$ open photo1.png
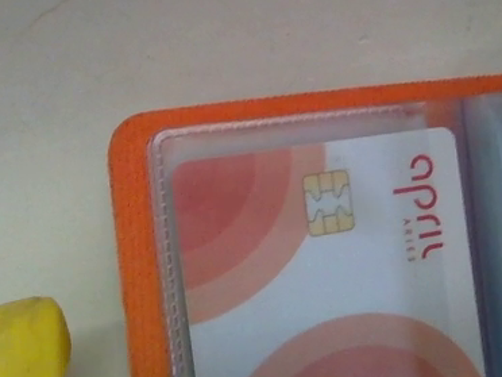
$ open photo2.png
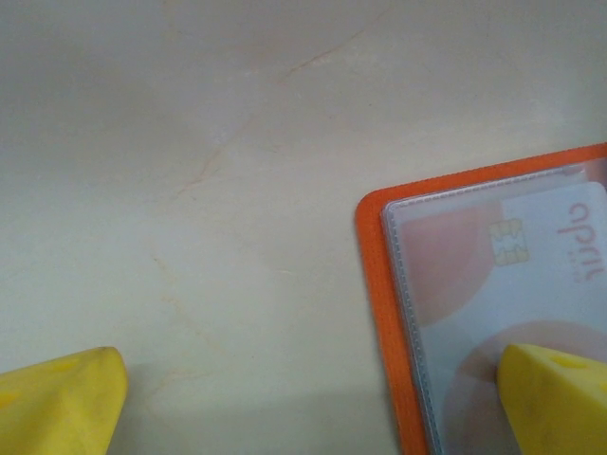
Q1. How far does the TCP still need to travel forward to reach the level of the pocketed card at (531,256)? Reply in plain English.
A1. The remaining forward travel before the fingers are even with the pocketed card at (531,256) is 19 millimeters.

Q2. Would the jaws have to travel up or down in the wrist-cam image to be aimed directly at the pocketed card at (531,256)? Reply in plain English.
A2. In the camera picture, the vertical way to aim at the pocketed card at (531,256) is up.

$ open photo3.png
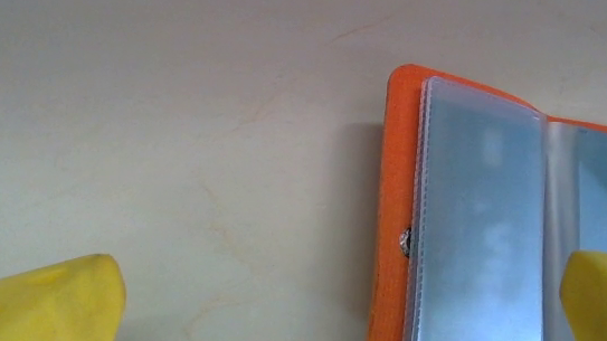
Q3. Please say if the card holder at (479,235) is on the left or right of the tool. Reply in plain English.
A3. Horizontally, the card holder at (479,235) is offset from the gripper to the right.

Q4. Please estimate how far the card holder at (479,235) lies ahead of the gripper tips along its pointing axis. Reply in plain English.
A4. The axial distance from the jaws to the card holder at (479,235) is 30 millimeters.

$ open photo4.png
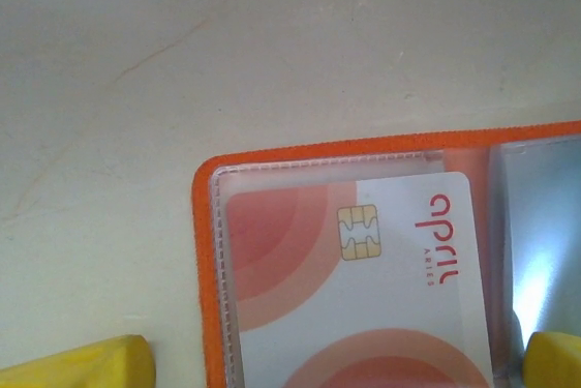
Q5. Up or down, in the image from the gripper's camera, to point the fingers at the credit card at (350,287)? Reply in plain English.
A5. In the wrist camera image, pointing straight at the credit card at (350,287) requires the gripper to move up.

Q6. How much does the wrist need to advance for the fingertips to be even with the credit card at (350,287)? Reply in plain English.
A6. Depth-wise, along the approach, the credit card at (350,287) lies in front of the fingers by 8 millimeters.

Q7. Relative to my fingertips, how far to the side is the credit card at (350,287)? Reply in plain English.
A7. Measured sideways from the fingers, the position of the credit card at (350,287) is 3 millimeters to the right.

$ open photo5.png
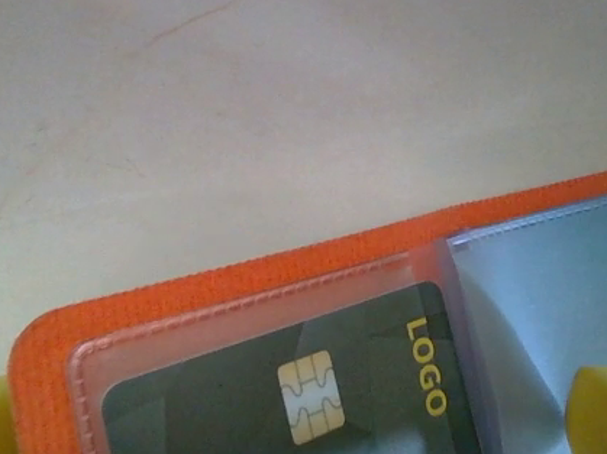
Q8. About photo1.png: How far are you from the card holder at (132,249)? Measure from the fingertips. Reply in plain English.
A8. Measured at the fingertips, my distance to the card holder at (132,249) is 46 millimeters.

